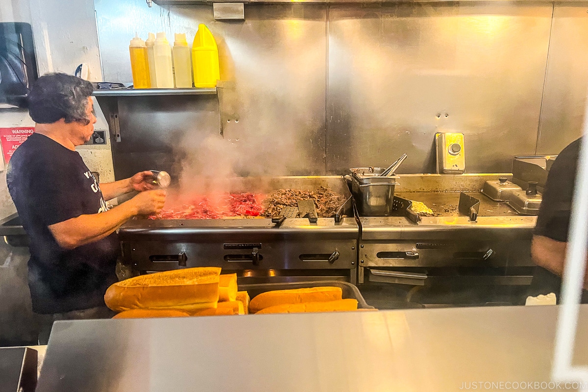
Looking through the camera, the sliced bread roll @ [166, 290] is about 114.5 cm away.
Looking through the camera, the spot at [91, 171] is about 140.5 cm away.
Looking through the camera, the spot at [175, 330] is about 93.6 cm away.
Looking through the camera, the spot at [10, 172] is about 113.9 cm away.
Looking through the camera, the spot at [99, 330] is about 94.7 cm away.
